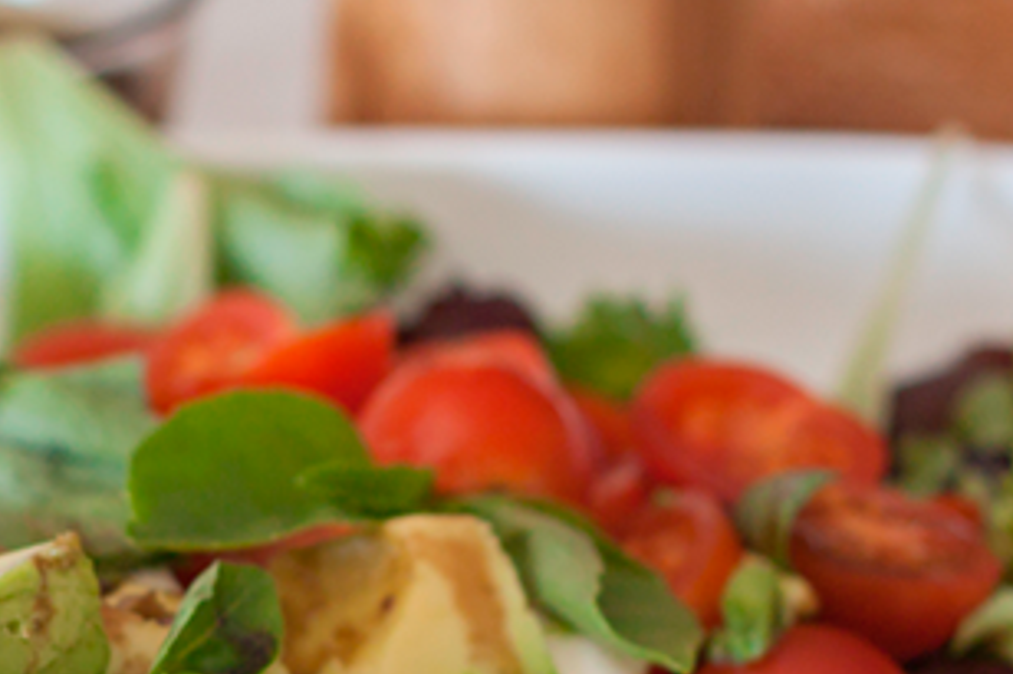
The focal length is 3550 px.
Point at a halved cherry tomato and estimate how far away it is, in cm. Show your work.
Pixel: (744, 429)
Endpoints: (629, 412), (886, 448)
Size in the image = √((886 − 629)² + (448 − 412)²) = 260 px
Actual size ≈ 3.1 cm
Distance = focal length × actual size ÷ size in the image = 3550 × 3.1 ÷ 260 = 42.3 cm
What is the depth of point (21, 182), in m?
0.48
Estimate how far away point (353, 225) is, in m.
0.47
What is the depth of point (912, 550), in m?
0.39
